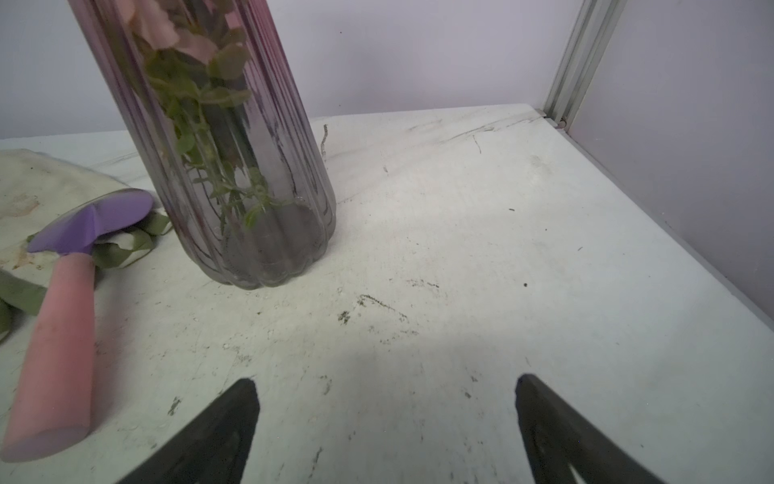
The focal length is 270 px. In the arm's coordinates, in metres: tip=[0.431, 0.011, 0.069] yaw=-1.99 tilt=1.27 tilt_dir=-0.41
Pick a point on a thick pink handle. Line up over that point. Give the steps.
Thick pink handle: at (65, 392)
Going straight down, the gripper lands at: (383, 431)
Offset right in the picture ≈ -0.143 m
Offset up in the picture ≈ 0.011 m
Picture right, in the arm's axes = (cos(yaw), sin(yaw)) = (cos(-1.99), sin(-1.99)) = (-0.407, -0.913)
Picture up, in the arm's axes = (-sin(yaw), cos(yaw)) = (0.913, -0.407)
Move = offset right * picture right + offset up * picture up = -0.143 * (-0.407, -0.913) + 0.011 * (0.913, -0.407) = (0.068, 0.126) m
Goal = tip + move = (0.431, 0.011) + (0.068, 0.126) = (0.499, 0.137) m
Length of the move = sqrt(0.068^2 + 0.126^2) = 0.143 m
Lined up already (within 0.02 m)? 0.143 >= 0.02, so no
